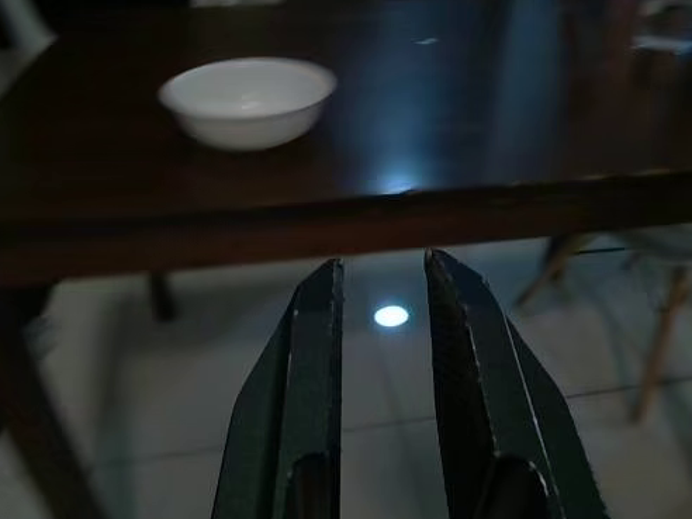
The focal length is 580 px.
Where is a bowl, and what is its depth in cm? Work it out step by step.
Position in the image: (252, 103)
Endpoints: (163, 104), (322, 104)
Size in the image = 322 − 163 = 159 px
Real size ≈ 14.1 cm
Distance = focal length × real size ÷ size in the image = 580 × 14.1 ÷ 159 = 51.4 cm
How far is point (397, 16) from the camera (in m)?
0.900
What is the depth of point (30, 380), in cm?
51.9
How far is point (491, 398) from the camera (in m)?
0.073
